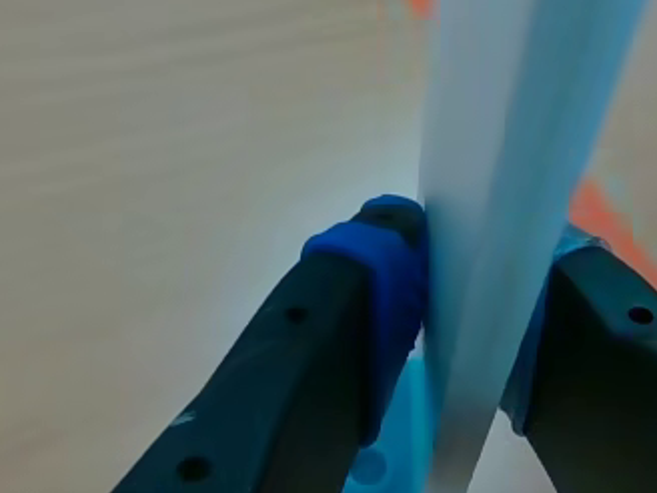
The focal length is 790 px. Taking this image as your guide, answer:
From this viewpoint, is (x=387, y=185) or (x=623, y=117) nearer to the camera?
(x=387, y=185)

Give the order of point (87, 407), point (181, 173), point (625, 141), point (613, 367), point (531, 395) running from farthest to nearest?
1. point (625, 141)
2. point (181, 173)
3. point (87, 407)
4. point (531, 395)
5. point (613, 367)

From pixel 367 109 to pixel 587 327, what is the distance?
0.756 ft

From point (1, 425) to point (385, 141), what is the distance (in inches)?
6.46

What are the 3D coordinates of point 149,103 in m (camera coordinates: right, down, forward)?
(-0.069, -0.056, 0.308)

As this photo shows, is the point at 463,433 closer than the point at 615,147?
Yes

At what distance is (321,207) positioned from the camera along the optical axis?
0.286m

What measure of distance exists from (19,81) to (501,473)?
0.750 ft

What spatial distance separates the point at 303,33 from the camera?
336mm

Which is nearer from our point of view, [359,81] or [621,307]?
[621,307]

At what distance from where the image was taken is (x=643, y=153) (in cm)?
31.2

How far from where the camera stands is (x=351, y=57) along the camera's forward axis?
0.331 m

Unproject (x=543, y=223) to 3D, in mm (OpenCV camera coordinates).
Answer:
(20, -2, 72)

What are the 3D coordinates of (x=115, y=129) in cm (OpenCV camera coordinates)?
(-8.0, -4.4, 30.0)

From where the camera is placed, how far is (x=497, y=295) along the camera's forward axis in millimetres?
81

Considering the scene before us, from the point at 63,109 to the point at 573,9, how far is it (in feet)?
0.913

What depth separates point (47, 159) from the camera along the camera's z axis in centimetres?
28.9

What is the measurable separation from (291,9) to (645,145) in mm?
163

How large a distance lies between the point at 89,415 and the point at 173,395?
0.024m

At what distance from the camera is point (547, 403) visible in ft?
0.354

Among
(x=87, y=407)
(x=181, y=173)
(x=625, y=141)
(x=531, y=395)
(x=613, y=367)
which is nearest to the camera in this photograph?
(x=613, y=367)

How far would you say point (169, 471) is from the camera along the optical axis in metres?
0.072

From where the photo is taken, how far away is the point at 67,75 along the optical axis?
1.027 feet
